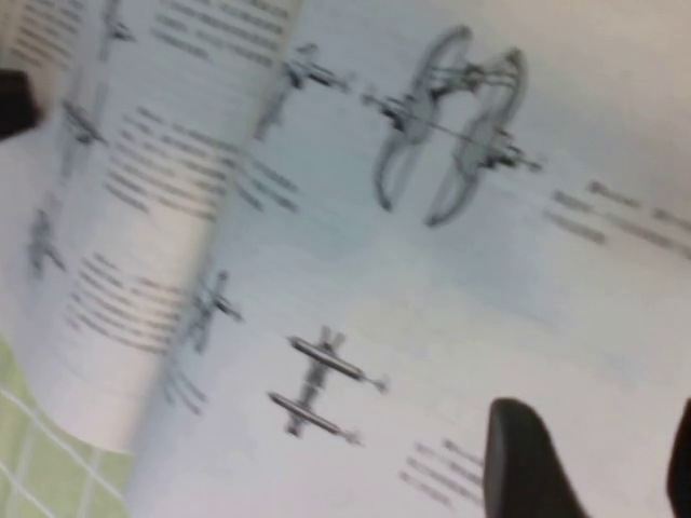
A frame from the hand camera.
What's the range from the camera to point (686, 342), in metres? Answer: About 0.152 m.
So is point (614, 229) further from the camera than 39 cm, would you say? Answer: No.
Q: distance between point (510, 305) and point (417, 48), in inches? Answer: Estimated: 2.8 in.
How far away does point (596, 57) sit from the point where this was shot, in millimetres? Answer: I'd estimate 157 mm.
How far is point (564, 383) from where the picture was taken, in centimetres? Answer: I'd say 16.5 cm.
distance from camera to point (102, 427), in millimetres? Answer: Maybe 256 mm.
